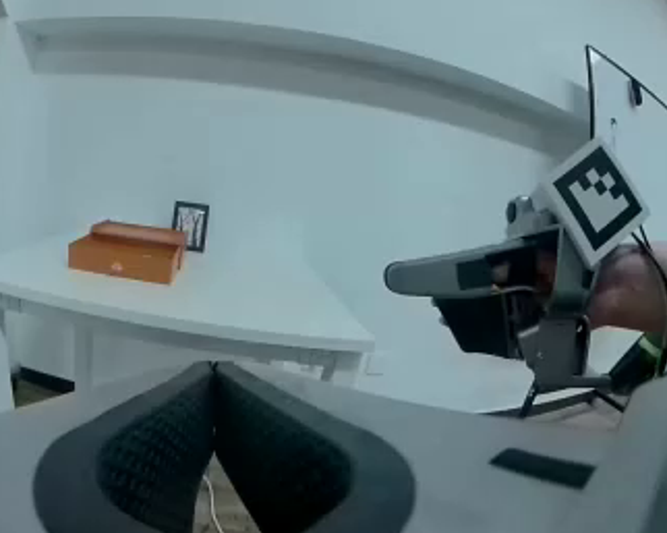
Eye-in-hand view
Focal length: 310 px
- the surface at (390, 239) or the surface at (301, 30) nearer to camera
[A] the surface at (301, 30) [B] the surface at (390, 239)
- A
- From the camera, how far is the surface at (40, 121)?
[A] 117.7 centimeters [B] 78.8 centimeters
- B
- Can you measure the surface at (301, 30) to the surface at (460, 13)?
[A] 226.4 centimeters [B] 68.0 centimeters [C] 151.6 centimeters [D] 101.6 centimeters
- B
